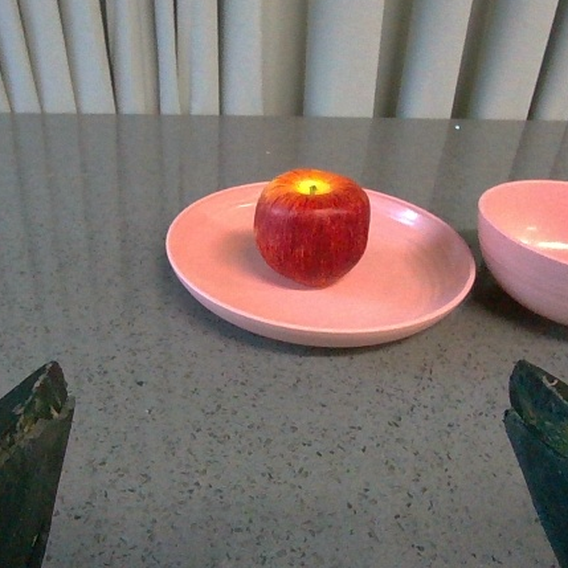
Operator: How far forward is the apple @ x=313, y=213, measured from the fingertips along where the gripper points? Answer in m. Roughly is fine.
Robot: 0.19 m
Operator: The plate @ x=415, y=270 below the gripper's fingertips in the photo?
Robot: no
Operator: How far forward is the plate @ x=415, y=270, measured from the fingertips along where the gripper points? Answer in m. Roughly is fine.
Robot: 0.22 m
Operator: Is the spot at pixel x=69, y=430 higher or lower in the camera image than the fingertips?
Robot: lower
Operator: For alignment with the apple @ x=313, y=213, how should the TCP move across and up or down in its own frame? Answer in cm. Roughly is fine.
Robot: right 4 cm / down 6 cm
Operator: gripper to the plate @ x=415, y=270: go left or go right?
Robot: right
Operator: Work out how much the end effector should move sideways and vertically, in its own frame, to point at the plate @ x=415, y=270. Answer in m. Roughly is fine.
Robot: right 0.11 m / down 0.11 m
